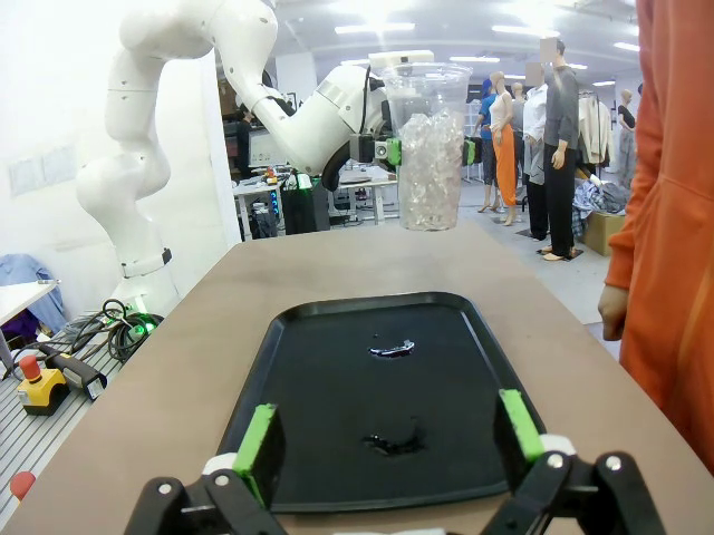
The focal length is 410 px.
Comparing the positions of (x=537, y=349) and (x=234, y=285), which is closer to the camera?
(x=537, y=349)

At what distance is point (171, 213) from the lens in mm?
1859

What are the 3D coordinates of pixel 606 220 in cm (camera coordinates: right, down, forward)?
(204.1, -48.2, 277.0)

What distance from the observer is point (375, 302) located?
535 mm

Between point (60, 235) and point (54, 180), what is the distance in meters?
0.324

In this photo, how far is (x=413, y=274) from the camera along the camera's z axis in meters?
0.651

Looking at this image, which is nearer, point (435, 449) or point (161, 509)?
point (161, 509)

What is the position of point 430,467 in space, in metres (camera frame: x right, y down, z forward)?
(0.058, 0.135, 0.268)

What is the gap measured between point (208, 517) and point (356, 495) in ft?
0.630

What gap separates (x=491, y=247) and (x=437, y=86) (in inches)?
17.00

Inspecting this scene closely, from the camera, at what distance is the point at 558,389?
1.053 feet

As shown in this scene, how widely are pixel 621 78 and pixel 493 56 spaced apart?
7.850 ft

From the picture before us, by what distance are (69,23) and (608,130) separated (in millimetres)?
4781

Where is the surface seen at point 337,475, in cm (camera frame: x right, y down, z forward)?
(-0.9, 14.2, 27.4)

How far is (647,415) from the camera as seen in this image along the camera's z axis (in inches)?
10.20

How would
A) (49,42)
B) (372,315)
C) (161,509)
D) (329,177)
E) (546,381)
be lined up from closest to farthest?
(161,509)
(546,381)
(372,315)
(329,177)
(49,42)

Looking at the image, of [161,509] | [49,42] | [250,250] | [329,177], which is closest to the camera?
[161,509]

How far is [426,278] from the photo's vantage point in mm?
629

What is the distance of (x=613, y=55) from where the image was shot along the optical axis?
4.388m

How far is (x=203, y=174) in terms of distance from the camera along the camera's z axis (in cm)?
180.6

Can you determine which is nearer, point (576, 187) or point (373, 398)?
point (373, 398)

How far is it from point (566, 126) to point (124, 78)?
2.848 meters

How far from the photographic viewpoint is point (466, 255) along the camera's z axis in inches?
27.66
